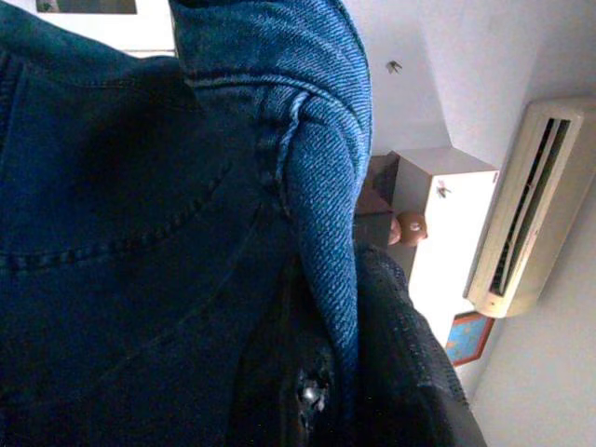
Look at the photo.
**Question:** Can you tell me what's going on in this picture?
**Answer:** A piece of dark blue denim fills much of the view up close, with a pale-walled room behind it that has an air conditioner and a framed picture, all seen tilted on its side.

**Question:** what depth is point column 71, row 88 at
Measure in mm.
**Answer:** ~173 mm

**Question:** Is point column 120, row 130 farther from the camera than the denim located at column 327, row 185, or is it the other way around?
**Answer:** Point column 120, row 130

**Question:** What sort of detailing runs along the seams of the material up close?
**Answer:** Lines of stitching

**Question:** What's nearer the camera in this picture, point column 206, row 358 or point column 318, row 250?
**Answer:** Point column 318, row 250

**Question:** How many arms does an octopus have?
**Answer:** Eight arms

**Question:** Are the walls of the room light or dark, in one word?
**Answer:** Light

